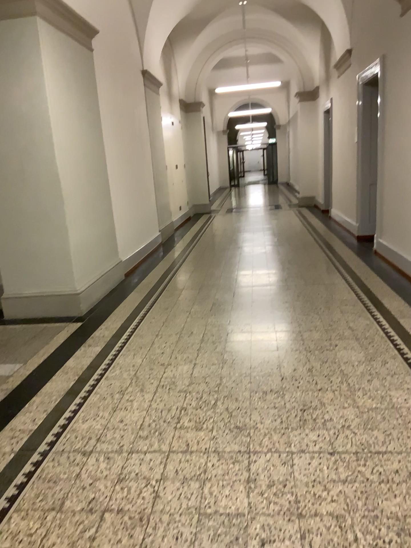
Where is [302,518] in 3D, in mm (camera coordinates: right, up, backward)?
(386, -994, -1809)

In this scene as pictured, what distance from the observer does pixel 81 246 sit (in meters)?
4.76

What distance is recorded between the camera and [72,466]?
2.21m

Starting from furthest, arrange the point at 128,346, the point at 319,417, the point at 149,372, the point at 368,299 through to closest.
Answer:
the point at 368,299, the point at 128,346, the point at 149,372, the point at 319,417

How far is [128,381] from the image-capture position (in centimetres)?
307

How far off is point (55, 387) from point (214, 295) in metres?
2.18

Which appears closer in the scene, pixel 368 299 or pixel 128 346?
pixel 128 346

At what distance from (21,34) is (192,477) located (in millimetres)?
3965

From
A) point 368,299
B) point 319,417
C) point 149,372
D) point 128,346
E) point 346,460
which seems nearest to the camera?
point 346,460

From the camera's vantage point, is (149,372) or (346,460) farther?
(149,372)

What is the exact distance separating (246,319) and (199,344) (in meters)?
0.68

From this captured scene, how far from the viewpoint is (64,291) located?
15.1 ft

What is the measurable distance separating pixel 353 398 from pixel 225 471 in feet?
3.18

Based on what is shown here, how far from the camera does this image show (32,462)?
7.40 ft

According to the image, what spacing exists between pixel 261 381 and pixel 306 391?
1.00ft

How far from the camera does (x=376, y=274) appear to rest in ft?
16.1

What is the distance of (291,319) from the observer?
4.06m

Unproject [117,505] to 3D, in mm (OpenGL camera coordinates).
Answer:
(-370, -1011, -1940)

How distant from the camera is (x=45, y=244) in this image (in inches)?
176

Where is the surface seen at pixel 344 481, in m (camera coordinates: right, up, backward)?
(0.61, -0.93, -1.98)

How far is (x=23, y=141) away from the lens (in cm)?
426

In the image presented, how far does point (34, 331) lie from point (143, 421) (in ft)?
6.93
